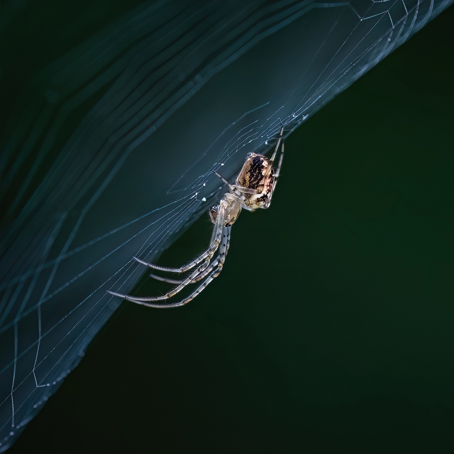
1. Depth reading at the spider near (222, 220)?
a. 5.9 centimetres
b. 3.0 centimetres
b. 3.0 centimetres
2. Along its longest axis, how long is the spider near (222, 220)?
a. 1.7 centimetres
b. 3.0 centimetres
a. 1.7 centimetres
